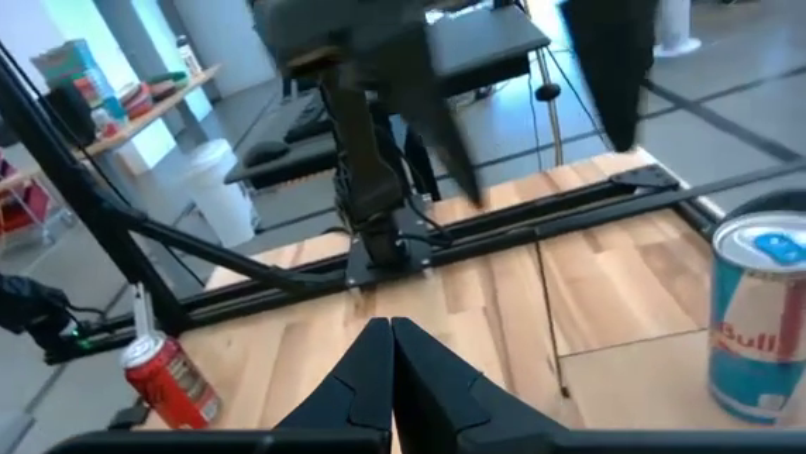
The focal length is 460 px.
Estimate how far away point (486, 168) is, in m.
2.69
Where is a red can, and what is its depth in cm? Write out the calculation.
Position in the image: (174, 384)
Edge pixels: (147, 402), (193, 366)
Size in pixels = √((193 - 147)² + (402 - 366)²) = 58 px
Actual size ≈ 6.2 cm
Depth = focal length × actual size / size in pixels = 460 × 6.2 / 58 = 49.2 cm
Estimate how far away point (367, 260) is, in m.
0.68
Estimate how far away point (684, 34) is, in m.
2.96
